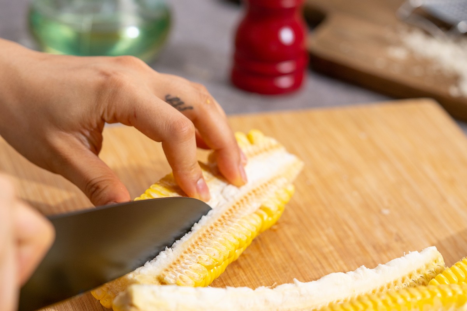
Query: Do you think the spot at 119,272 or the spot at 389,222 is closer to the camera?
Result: The spot at 119,272
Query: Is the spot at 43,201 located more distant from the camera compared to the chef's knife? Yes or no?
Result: Yes
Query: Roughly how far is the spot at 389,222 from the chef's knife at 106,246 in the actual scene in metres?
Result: 0.210 m
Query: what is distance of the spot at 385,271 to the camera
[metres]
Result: 0.487 m
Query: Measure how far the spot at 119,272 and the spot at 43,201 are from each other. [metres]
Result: 0.124 m
